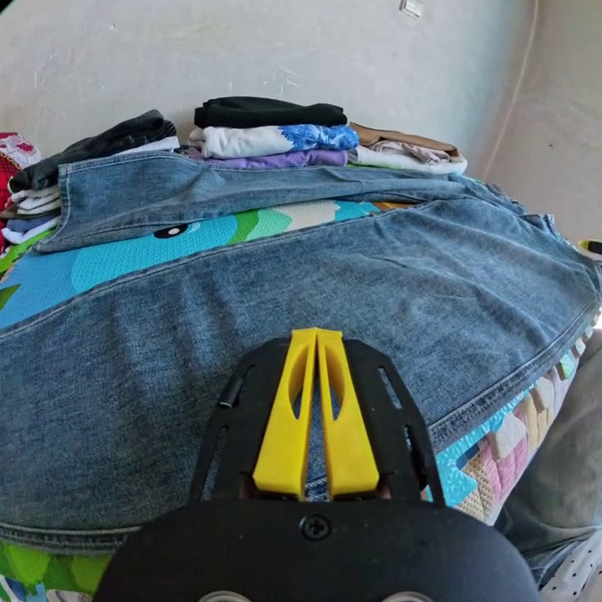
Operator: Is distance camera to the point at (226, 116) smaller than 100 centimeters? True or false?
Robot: True
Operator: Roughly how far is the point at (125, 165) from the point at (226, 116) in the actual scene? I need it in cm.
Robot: Approximately 24.1 centimeters
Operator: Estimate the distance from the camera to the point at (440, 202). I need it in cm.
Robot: Approximately 39.4 centimeters
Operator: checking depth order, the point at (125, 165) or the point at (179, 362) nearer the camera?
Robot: The point at (179, 362)
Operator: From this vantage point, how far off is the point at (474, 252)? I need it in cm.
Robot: Approximately 29.9 centimeters
